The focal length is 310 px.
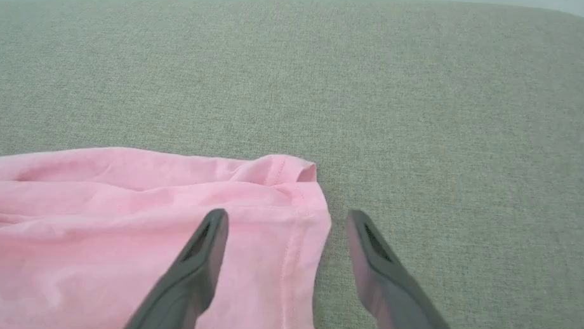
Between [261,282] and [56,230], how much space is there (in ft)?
0.387

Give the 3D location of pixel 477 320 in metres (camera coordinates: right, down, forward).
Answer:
(0.098, 0.083, 0.162)

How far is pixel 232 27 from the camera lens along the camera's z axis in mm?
312

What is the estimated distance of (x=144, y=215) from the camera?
0.573 feet

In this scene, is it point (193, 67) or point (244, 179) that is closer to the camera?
point (244, 179)

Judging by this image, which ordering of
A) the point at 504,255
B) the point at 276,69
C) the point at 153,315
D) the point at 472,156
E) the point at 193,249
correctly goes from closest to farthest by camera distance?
the point at 153,315 → the point at 193,249 → the point at 504,255 → the point at 472,156 → the point at 276,69

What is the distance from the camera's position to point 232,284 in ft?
0.517

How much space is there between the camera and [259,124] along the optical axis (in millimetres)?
233

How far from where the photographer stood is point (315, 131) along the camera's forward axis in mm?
230

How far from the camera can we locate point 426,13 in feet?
1.102

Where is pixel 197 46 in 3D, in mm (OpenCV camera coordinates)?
(-88, -109, 291)

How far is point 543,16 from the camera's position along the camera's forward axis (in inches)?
13.64

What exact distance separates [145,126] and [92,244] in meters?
0.097

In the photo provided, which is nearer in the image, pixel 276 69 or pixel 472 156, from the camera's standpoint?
pixel 472 156

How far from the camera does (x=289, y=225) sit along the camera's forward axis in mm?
174

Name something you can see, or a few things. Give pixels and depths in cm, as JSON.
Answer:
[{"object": "stitched leg hem", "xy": [295, 256], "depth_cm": 16.7}]

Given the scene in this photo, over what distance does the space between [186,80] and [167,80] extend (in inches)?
0.63
